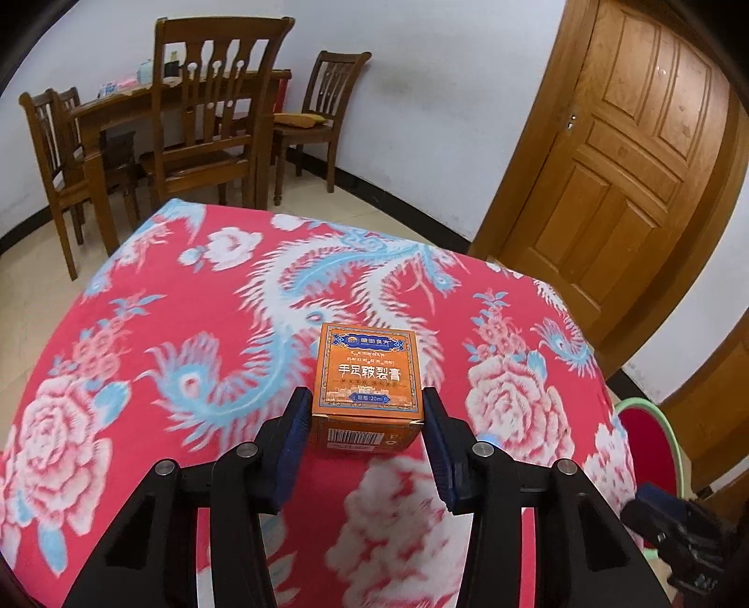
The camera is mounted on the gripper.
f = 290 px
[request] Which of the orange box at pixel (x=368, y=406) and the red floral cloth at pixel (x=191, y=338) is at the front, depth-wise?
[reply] orange box
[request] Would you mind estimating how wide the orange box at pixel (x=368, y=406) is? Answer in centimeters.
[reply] 4.3
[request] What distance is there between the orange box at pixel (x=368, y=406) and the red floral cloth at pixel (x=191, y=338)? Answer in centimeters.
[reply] 15.0
